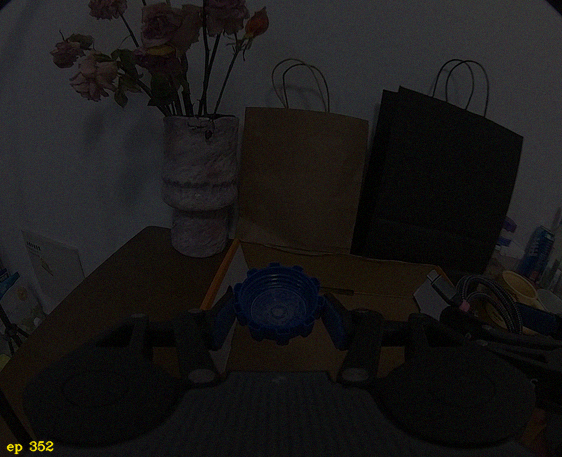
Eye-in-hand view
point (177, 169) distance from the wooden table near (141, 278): 18 centimeters
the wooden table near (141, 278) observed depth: 38 centimeters
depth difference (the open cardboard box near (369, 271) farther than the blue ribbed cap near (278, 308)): 24 centimeters
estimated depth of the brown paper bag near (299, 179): 41 centimeters
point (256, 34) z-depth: 20 centimeters
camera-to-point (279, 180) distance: 42 centimeters
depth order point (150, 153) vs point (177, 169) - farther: point (150, 153)
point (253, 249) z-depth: 39 centimeters
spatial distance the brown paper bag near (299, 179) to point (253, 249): 13 centimeters
